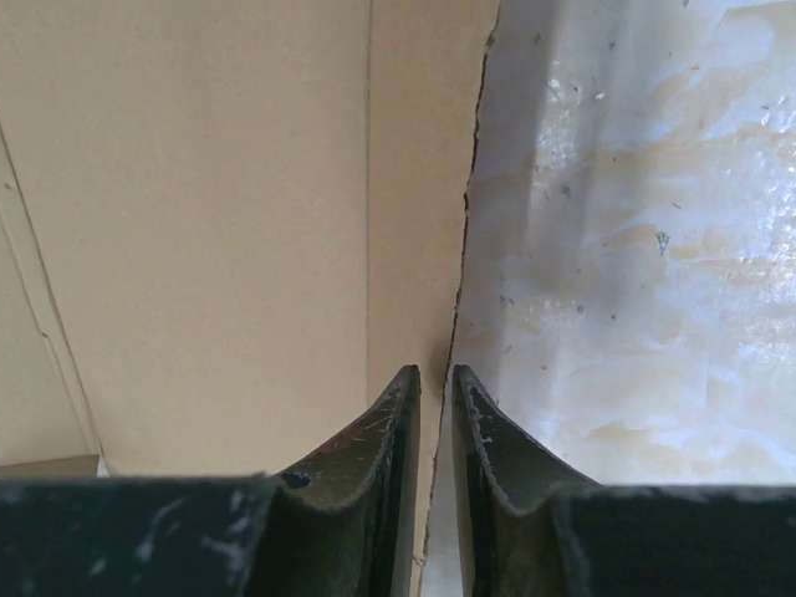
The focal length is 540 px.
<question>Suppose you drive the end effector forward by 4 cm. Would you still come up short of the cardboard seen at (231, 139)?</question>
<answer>Yes</answer>
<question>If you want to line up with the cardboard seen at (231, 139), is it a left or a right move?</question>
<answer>Left</answer>
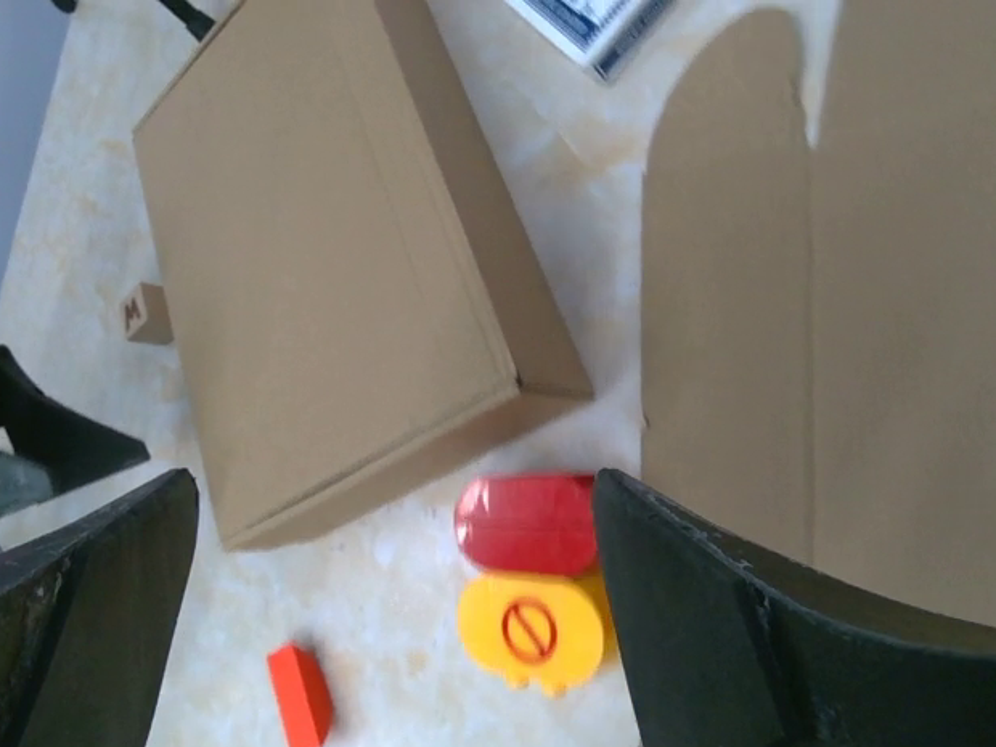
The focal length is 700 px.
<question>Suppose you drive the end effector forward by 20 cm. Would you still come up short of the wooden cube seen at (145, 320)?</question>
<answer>Yes</answer>
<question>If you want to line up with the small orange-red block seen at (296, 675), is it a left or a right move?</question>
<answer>Left</answer>
